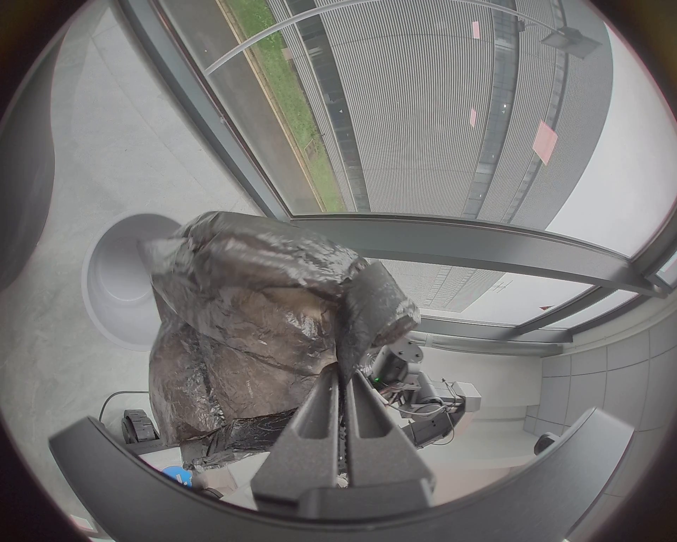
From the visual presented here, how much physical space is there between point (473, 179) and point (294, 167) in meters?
0.596

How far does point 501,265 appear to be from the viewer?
1.677 feet

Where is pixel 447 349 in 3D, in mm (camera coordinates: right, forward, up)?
(1307, 1889, -928)

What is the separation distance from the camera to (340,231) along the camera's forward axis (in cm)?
72.8

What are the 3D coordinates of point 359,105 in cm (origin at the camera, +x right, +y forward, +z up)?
(5.3, 35.8, 41.7)

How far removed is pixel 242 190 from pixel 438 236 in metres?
0.743

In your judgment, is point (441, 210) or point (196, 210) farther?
point (441, 210)

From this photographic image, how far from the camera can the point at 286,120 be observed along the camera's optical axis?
428mm

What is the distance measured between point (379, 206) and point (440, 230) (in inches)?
9.86

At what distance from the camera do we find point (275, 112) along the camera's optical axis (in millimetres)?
408

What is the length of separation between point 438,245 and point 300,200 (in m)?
0.583

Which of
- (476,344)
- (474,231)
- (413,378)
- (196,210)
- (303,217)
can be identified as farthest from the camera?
(476,344)

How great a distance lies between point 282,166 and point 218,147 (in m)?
0.235

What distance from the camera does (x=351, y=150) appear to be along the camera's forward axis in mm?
487

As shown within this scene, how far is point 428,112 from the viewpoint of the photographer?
32.5 cm

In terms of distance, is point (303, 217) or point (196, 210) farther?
point (303, 217)

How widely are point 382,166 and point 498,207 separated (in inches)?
17.21

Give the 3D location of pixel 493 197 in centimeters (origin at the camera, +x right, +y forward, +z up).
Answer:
(51.8, 46.8, 24.6)

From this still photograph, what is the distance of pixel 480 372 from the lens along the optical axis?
66.59 inches

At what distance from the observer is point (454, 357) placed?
6.036ft

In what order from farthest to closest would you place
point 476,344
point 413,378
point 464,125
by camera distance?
point 476,344 > point 464,125 > point 413,378

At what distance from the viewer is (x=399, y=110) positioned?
344 mm

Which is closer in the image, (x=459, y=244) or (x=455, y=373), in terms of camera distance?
(x=459, y=244)
